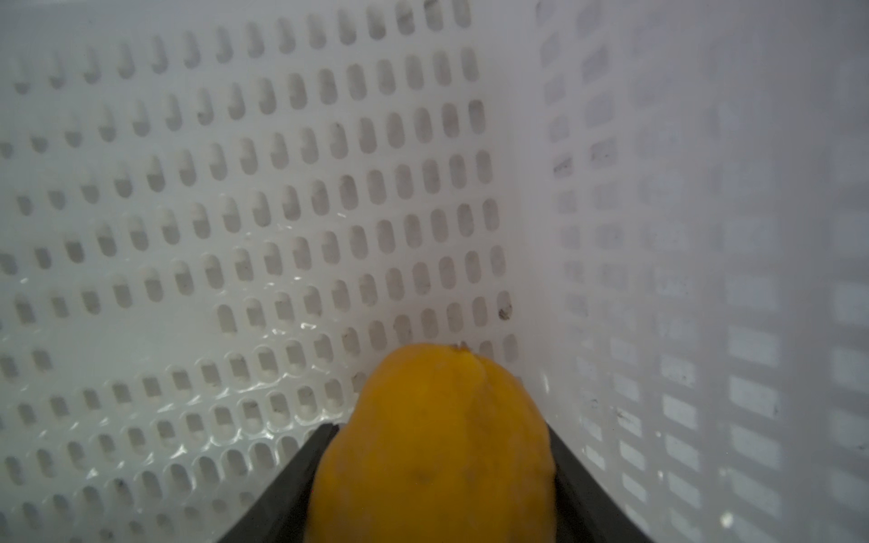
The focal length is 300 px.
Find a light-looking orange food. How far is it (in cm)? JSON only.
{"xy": [437, 446], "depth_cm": 6.3}
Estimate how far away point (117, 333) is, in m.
0.10
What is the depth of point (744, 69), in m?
0.06
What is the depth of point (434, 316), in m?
0.11
